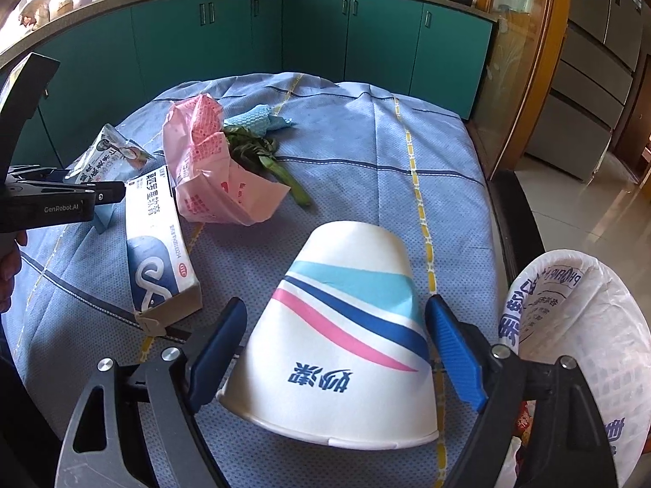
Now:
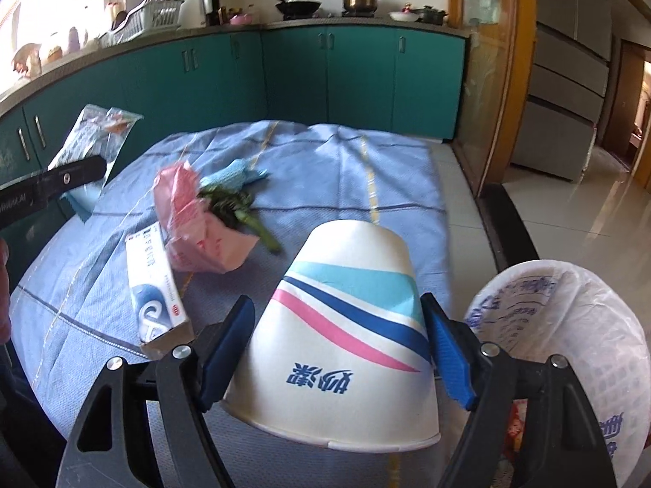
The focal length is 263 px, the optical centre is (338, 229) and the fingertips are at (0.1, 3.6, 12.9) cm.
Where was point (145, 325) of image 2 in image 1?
[142, 289]
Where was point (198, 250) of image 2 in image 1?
[220, 193]
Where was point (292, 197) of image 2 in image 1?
[321, 149]
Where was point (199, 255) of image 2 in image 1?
[219, 200]
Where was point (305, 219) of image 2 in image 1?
[339, 173]
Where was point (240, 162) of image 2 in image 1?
[265, 107]
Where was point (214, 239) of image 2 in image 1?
[237, 184]
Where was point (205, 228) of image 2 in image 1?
[229, 169]
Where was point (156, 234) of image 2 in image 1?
[162, 179]
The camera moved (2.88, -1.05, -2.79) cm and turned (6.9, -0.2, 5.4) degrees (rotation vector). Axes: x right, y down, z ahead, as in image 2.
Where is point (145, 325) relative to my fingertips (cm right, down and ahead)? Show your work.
Match in image 1: (142, 289)
Lens distortion: too large to triangulate
Depth ≈ 12.9 cm
Right of the camera ≈ -12.6 cm
Down from the camera ≈ 6.2 cm
From the fingertips = (right, down, depth) - fingertips = (-12.6, 6.2, 12.9) - (0.1, 3.6, 12.9) = (-12.7, 2.6, 0.0) cm
Would the fingertips close on that exact spot? no
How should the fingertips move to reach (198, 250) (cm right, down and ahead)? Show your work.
Match in image 1: (220, 193)
Lens distortion: too large to triangulate
Depth ≈ 14.2 cm
Right of the camera ≈ -8.4 cm
Down from the camera ≈ 1.2 cm
From the fingertips = (right, down, depth) - fingertips = (-8.4, 1.2, 14.2) - (0.1, 3.6, 12.9) = (-8.5, -2.4, 1.3) cm
Would the fingertips close on that exact spot? no
